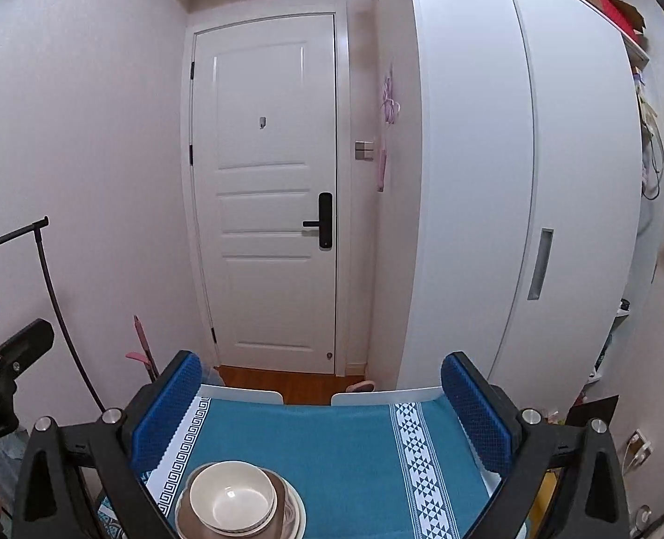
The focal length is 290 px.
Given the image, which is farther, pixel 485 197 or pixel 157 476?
pixel 485 197

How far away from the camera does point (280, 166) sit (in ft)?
4.856

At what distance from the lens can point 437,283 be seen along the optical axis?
721 millimetres

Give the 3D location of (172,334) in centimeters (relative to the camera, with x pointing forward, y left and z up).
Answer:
(139.1, 88.1, -36.3)

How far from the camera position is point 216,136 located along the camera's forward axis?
142.3 centimetres

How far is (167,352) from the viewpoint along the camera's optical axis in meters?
1.320

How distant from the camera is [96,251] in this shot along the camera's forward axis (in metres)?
0.824

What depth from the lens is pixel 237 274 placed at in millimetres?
1714

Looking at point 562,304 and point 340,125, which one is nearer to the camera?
point 562,304

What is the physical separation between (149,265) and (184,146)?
746 millimetres

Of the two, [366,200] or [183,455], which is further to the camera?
[366,200]

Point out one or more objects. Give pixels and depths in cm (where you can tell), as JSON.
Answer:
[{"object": "tall white wardrobe", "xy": [519, 188], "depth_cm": 59.5}, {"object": "table", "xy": [347, 449], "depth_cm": 52.5}, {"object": "brown dish", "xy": [272, 528]}, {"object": "white patterned band", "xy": [417, 467]}]

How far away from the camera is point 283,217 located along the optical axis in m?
1.583

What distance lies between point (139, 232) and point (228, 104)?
0.864 m

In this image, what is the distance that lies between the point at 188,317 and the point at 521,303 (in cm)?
168.4

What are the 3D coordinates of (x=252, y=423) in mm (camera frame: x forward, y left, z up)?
(581, 182, -359)

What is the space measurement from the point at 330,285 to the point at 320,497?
4.415ft

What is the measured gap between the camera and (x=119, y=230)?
37.88 inches
